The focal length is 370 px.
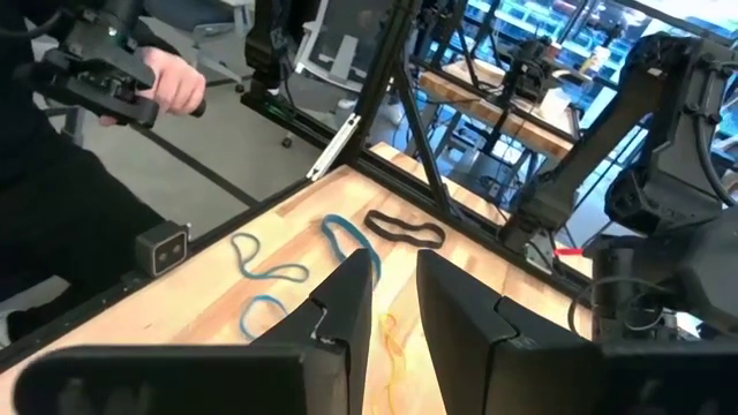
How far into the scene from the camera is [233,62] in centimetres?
297.8

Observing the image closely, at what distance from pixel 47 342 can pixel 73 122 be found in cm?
67.2

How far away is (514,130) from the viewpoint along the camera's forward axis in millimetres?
1609

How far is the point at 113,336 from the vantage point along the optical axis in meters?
0.354

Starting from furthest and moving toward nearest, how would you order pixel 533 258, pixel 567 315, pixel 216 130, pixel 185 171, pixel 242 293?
pixel 216 130
pixel 185 171
pixel 533 258
pixel 567 315
pixel 242 293

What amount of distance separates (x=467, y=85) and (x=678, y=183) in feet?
5.075

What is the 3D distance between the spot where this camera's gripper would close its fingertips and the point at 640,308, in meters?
0.270

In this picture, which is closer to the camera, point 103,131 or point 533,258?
point 533,258

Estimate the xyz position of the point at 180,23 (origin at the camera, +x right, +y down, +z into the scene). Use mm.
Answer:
(-1367, -1336, 2730)

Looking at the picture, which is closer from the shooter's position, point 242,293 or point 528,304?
point 242,293

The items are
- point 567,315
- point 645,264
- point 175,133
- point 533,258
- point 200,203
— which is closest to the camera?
point 645,264

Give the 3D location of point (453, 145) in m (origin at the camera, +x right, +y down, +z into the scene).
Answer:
(0.697, -0.483, 3.025)

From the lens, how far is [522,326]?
6.5 centimetres

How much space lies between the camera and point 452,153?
296.8 cm

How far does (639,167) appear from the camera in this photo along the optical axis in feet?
1.077

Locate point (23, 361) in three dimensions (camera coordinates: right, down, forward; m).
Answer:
(-0.289, 0.131, 0.313)

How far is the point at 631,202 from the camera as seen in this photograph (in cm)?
30.8

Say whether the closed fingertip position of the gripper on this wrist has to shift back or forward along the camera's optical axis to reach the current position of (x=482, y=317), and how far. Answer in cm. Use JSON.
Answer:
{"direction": "back", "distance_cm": 4.1}

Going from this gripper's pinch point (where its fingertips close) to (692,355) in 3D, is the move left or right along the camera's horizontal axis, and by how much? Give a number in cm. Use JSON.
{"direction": "right", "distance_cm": 2.1}

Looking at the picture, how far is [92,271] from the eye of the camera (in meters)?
0.554

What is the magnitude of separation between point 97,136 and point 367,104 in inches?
71.54

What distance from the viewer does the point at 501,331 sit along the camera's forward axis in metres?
0.063

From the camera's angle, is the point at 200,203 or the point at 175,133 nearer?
the point at 200,203

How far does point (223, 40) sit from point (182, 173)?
169.8cm

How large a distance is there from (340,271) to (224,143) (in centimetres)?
232.5

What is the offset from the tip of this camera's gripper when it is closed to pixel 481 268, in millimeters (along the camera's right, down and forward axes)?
(189, 90, 544)

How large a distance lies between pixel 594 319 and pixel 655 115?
0.217 m
